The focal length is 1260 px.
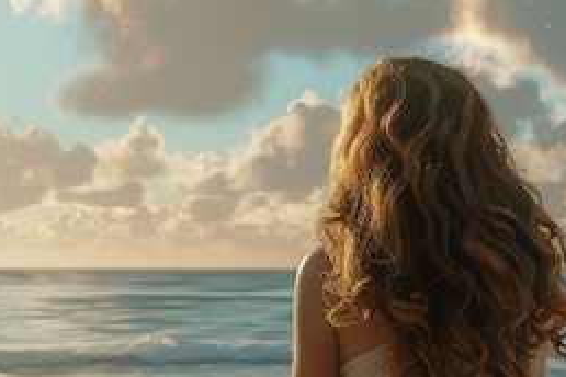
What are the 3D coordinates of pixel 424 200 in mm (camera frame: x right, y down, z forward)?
(329, 30, 3006)

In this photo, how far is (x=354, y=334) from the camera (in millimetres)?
3101

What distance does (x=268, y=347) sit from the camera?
2077cm

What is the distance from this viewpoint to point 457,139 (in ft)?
9.99

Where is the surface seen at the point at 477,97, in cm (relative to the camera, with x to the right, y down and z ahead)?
(47, -22, 316)

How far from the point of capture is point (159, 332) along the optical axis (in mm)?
24681

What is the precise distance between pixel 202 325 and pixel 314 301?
2372 cm

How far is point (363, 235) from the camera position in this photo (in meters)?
3.05

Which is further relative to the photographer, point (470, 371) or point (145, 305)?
point (145, 305)

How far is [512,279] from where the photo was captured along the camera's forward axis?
2.99m

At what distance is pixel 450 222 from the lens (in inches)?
118

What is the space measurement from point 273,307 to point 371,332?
29.0 meters

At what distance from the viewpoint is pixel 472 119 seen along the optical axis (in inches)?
122

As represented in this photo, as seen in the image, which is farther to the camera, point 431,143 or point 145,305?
point 145,305

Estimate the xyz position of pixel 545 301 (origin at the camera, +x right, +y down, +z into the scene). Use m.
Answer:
(0.62, 0.27, 3.08)

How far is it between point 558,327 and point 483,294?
0.27 metres

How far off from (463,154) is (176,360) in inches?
652

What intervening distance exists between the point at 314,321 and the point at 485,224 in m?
0.47

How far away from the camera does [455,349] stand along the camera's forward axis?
3011 mm

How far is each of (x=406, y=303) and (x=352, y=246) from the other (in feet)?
0.66
